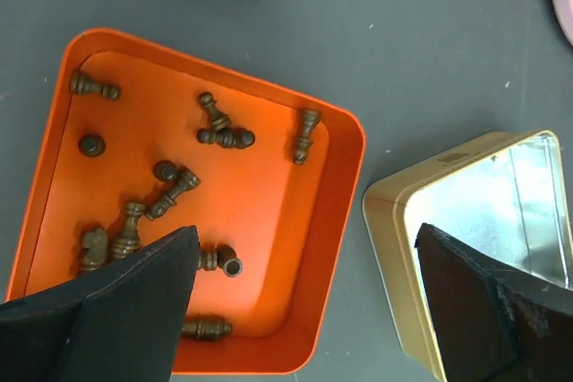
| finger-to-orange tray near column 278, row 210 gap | 15.2cm |
